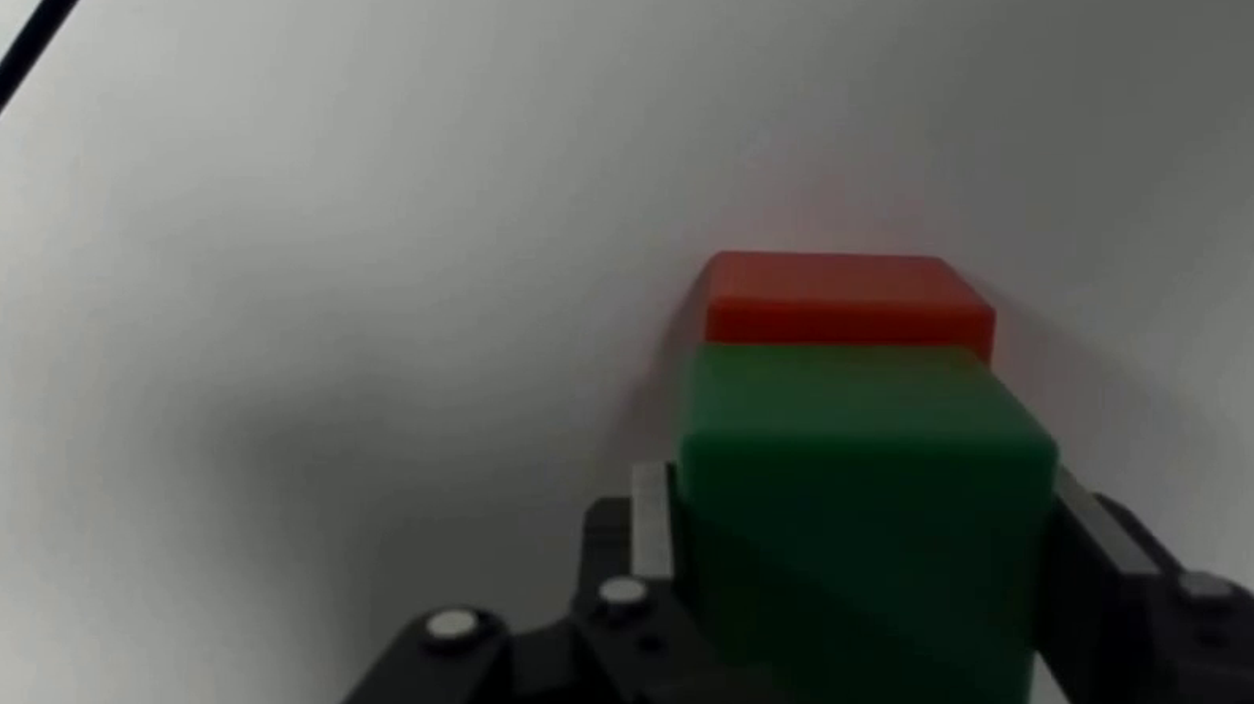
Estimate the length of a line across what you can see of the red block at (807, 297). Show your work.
Real size ≈ 5.1 cm
Endpoints: (705, 290), (993, 312)
Apparent size = sqrt((993 - 705)^2 + (312 - 290)^2) = 289 px
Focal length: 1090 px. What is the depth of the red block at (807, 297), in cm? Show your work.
Depth = focal length * real size / apparent size = 1090 * 5.1 / 289 = 19.2 cm
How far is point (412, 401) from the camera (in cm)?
25.2
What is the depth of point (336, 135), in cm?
23.5
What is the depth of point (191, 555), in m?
0.270
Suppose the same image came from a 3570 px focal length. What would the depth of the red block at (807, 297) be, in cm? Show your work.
Depth = focal length * real size / apparent size = 3570 * 5.1 / 289 = 63.0 cm
